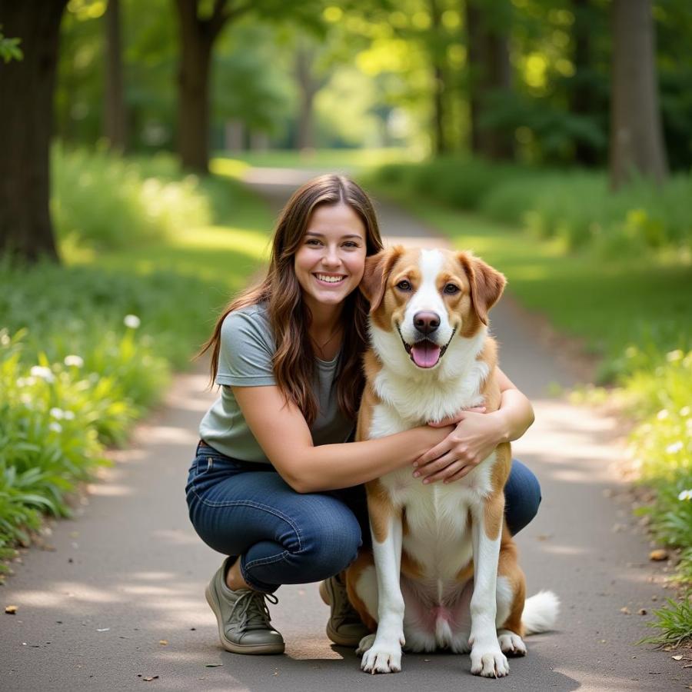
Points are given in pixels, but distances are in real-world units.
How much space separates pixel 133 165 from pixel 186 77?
5.48 meters

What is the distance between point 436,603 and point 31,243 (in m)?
9.03

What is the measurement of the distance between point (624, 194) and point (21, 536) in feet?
51.5

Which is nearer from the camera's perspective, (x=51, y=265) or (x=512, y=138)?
(x=51, y=265)

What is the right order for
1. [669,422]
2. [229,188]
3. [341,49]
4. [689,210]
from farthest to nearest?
[341,49] > [229,188] > [689,210] > [669,422]

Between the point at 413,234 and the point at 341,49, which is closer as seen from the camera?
the point at 413,234

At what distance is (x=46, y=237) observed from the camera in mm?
12367

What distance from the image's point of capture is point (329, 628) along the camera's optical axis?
4.56 metres

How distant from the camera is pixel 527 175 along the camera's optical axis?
27.7 meters

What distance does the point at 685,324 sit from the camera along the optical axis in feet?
34.7

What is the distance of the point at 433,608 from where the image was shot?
4363mm

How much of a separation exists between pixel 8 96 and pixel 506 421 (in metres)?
9.12

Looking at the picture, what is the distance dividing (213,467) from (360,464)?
755 millimetres

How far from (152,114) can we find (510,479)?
4192 cm

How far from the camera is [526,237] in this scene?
900 inches

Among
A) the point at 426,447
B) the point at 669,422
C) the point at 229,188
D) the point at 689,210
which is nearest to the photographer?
the point at 426,447

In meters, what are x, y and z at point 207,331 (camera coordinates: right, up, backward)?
(-1.49, 0.16, -11.77)

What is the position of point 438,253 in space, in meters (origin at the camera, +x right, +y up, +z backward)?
(0.34, 0.34, -4.00)

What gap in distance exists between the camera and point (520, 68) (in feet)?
133

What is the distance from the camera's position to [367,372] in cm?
419

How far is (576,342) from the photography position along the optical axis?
1166 cm

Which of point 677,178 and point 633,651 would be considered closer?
point 633,651

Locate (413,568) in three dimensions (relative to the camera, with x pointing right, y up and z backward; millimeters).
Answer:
(263, -871, -4262)
